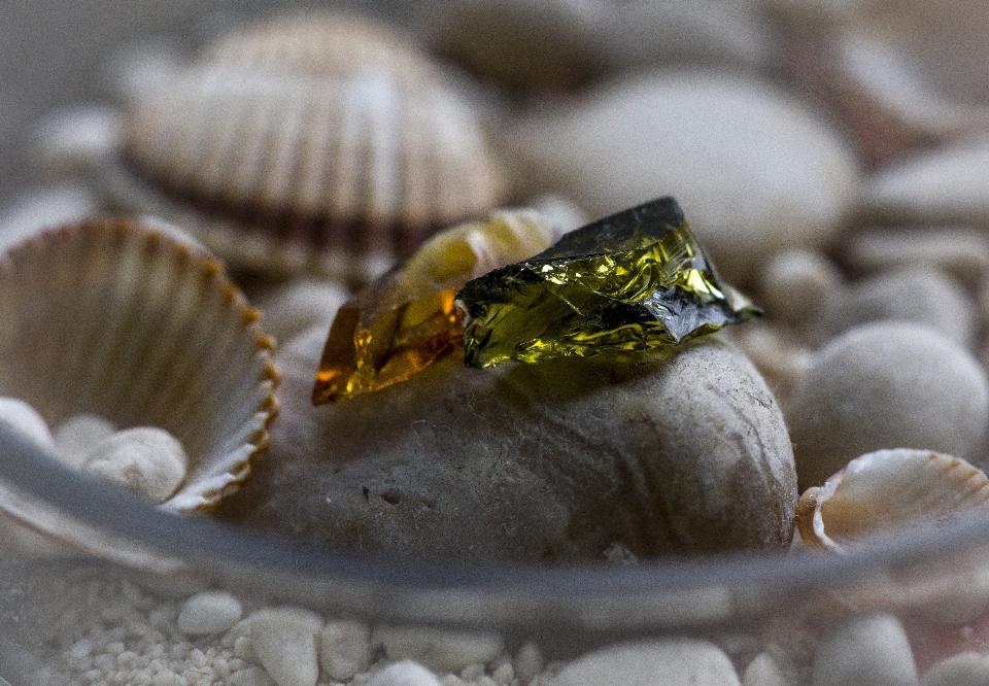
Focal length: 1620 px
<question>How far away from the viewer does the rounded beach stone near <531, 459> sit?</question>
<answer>~108 mm</answer>
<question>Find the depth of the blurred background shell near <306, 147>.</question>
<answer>~168 mm</answer>
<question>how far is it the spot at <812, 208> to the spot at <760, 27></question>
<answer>~40 mm</answer>
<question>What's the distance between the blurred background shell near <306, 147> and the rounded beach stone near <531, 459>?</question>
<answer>~69 mm</answer>
